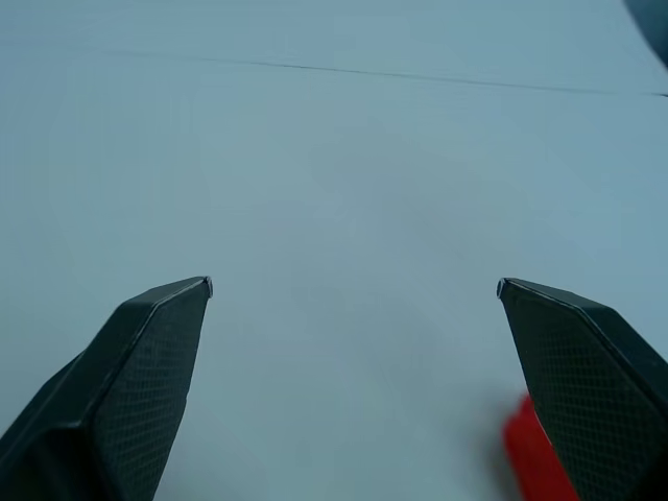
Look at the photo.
The spot at [532, 316] is how far from the camera in cm? Answer in JSON.

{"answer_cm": 8.6}

How far is the spot at [530, 309] located from the spot at [589, 399] in cm? Answer in JSON.

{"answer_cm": 2.3}

Guess how far the spot at [541, 368] is from the lens. I need it in cm. Answer in JSON.

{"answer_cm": 8.2}

Can you tell how far the spot at [116, 316] is from the camera in cm? Answer in JSON.

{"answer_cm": 6.9}

